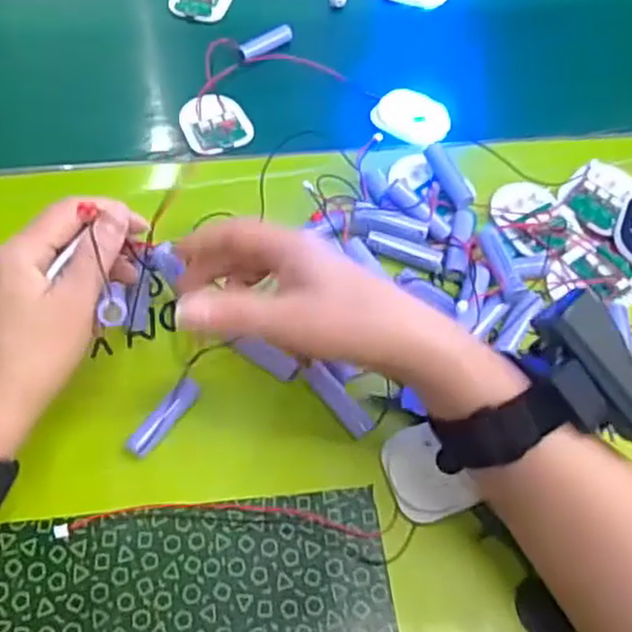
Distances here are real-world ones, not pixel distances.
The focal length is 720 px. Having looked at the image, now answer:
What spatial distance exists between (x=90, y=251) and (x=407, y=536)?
0.725ft

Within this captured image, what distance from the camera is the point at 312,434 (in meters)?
0.427

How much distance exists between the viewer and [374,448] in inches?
16.69

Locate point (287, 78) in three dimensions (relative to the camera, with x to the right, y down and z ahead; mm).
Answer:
(-33, -263, 765)

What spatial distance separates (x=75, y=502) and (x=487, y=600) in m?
0.221

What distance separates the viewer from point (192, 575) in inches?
14.88

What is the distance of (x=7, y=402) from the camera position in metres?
0.332

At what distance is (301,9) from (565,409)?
59.9cm

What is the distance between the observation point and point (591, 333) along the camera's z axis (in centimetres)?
32.2

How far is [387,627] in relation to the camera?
37.2 cm

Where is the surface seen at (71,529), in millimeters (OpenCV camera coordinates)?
(-129, 110, 383)

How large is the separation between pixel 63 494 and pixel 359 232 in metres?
0.234

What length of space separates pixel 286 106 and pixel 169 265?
0.430m

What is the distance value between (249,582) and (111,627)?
0.230 ft

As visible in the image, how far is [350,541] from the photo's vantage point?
1.280 feet

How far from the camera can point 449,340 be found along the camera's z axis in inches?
13.11

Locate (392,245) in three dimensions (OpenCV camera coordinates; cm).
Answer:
(4.8, -4.8, 46.6)

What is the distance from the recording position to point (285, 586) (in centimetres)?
37.9
